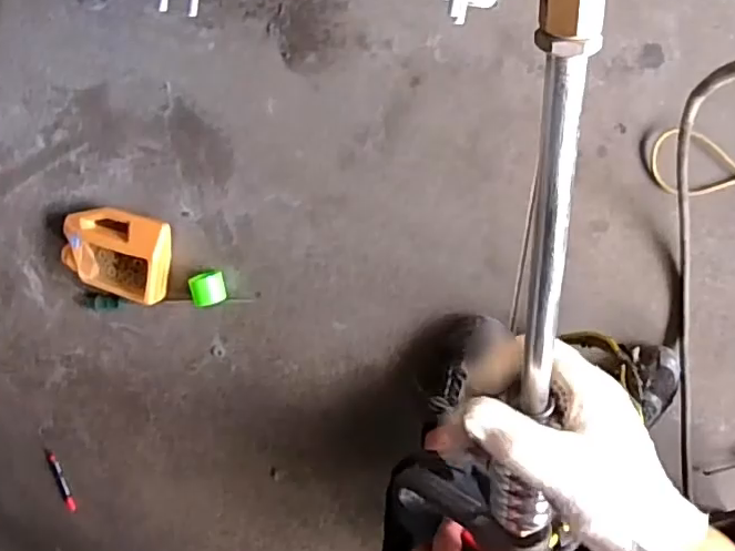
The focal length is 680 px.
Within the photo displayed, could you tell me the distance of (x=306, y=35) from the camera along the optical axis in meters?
1.16

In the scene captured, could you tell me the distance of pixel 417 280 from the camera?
3.921ft

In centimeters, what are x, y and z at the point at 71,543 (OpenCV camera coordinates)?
(-78.7, 64.7, 151.9)

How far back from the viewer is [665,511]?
1.140ft

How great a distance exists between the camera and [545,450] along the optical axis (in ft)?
1.14

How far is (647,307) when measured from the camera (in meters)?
1.14

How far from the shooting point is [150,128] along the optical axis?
124.9cm

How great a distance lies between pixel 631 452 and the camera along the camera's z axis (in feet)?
1.17

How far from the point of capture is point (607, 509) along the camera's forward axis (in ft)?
1.12

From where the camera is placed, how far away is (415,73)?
1124mm

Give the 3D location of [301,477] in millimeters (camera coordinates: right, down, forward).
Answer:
(-146, 406, 1347)
